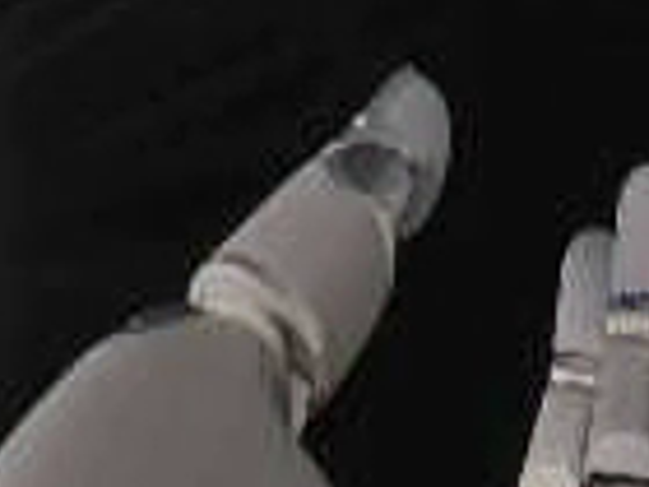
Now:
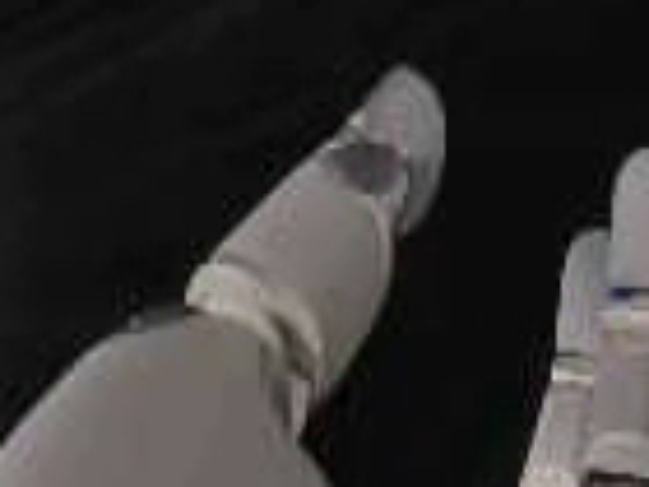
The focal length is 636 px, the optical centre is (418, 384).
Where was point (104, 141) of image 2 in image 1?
[97, 89]
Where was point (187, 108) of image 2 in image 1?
[180, 56]
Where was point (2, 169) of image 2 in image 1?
out of view
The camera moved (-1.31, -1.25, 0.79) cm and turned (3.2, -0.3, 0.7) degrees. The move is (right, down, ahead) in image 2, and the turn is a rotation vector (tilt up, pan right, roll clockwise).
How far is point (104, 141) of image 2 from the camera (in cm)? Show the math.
Same point in image 1: (97, 89)
Lens distortion: too large to triangulate
Depth by eye ≈ 111.7 cm
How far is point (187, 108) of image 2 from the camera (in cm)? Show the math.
Same point in image 1: (180, 56)
Lens distortion: too large to triangulate
Depth by eye ≈ 107.4 cm
